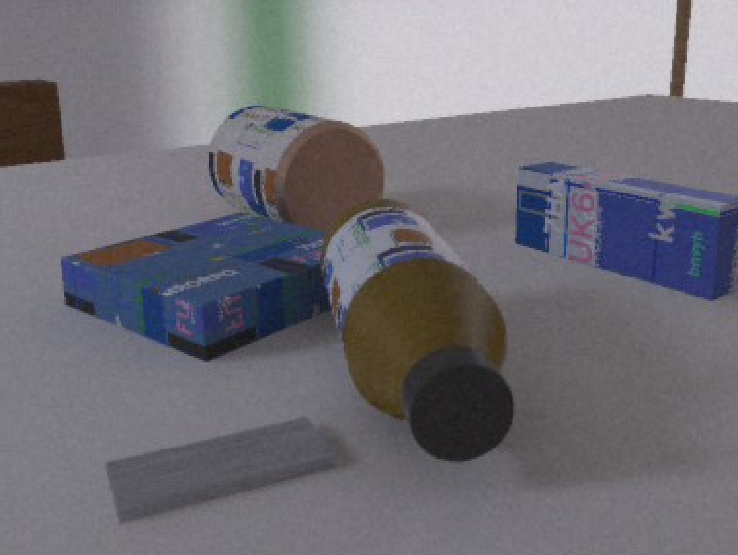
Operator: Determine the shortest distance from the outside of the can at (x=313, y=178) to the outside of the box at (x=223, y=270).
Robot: 0.4in.
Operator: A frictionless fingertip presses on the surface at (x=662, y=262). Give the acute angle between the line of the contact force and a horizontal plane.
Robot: 0 deg.
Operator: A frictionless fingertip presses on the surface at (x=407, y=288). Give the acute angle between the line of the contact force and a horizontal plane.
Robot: 59 deg.
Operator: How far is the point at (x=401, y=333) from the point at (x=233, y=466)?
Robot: 2.5in.
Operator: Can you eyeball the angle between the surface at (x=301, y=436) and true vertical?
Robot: 90 deg.
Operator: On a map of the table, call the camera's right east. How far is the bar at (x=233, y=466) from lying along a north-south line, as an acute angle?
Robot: 66 deg.
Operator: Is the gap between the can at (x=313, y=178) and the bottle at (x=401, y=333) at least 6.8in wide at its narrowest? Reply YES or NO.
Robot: NO.
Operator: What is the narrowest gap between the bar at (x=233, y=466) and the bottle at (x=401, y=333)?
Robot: 0.7in.
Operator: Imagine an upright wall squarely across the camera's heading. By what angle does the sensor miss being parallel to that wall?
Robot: 19 deg.
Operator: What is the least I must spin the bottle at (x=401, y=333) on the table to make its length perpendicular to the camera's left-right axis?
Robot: 8 deg.
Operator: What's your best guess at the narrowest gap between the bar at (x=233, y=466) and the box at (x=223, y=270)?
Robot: 2.6in.
